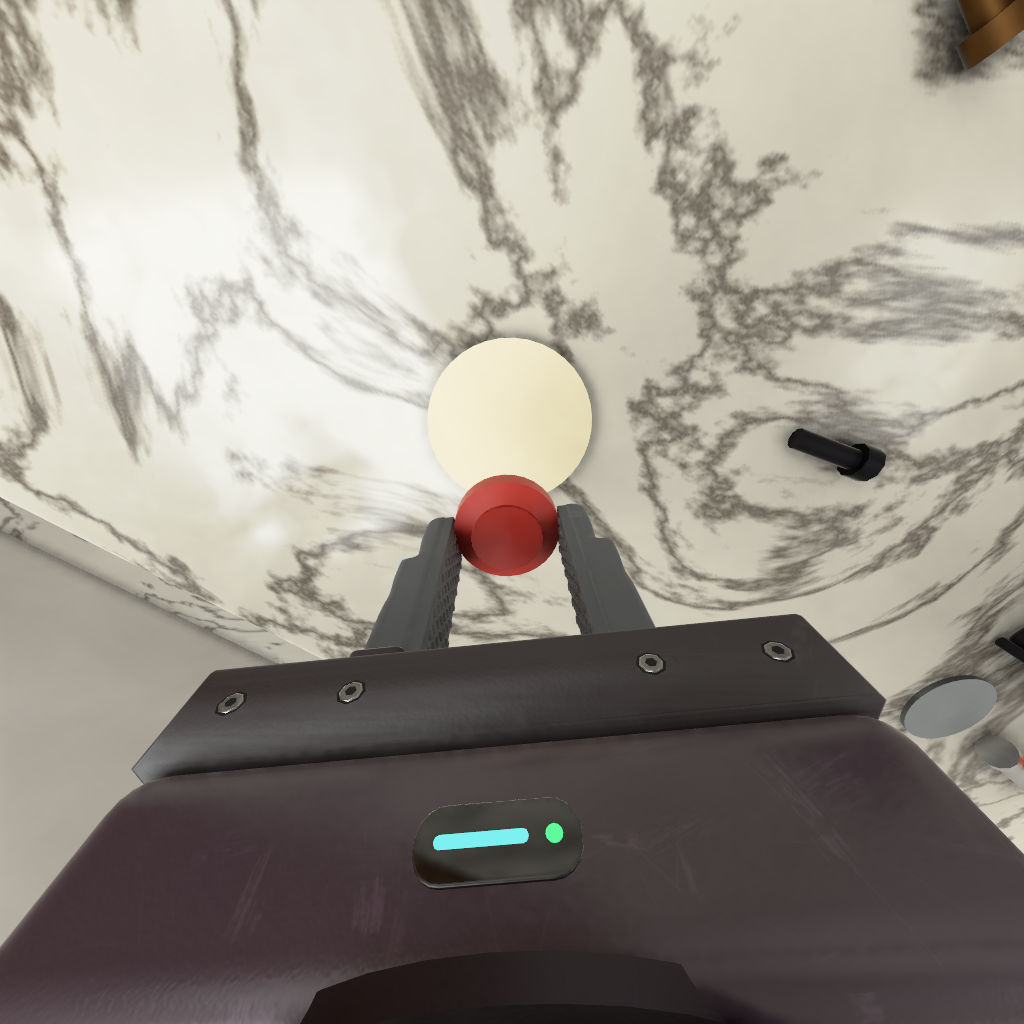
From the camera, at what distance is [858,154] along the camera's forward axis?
181mm

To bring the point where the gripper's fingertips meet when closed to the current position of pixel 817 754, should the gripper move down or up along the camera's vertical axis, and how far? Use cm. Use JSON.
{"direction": "down", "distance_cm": 2.2}

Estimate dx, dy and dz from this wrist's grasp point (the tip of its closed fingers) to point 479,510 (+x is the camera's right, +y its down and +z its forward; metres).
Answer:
(-0.010, -0.009, -0.017)

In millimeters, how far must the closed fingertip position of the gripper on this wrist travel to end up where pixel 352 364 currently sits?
129

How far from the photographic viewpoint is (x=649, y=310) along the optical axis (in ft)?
0.677

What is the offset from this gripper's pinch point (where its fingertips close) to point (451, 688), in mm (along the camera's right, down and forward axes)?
(-8, 21, -96)

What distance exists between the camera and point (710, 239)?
0.194 metres

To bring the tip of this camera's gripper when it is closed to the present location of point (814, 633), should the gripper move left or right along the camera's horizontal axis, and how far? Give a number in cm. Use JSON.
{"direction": "right", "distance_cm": 5.3}

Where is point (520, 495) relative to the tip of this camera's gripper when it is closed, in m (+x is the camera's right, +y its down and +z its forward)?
(0.005, -0.014, -0.018)

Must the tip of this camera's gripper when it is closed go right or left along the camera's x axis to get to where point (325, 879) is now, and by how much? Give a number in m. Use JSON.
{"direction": "left", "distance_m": 0.019}

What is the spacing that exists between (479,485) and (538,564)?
39 millimetres

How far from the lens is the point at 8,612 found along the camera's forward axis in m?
0.997

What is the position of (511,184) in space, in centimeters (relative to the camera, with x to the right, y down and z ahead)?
(0.0, -14.7, 18.3)

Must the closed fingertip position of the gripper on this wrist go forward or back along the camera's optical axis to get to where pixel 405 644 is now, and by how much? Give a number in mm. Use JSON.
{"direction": "back", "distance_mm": 68}

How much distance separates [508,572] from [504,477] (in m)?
0.038

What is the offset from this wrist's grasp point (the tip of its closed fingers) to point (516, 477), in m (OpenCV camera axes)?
(0.003, -0.021, -0.012)

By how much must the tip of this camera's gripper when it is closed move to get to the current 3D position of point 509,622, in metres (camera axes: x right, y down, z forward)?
(0.000, 0.070, 0.127)

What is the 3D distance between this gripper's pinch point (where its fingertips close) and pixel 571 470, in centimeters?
8.7

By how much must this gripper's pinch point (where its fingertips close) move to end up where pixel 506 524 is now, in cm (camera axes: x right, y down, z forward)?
(0.0, -0.4, -1.7)

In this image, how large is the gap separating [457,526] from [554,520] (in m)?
0.036
